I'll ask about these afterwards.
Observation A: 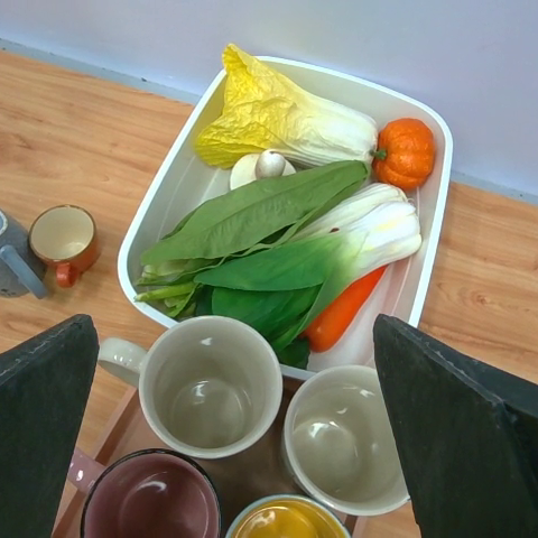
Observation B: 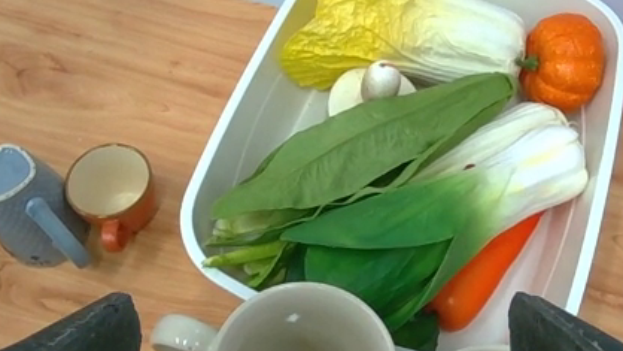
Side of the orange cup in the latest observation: left.
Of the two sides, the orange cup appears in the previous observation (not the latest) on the left.
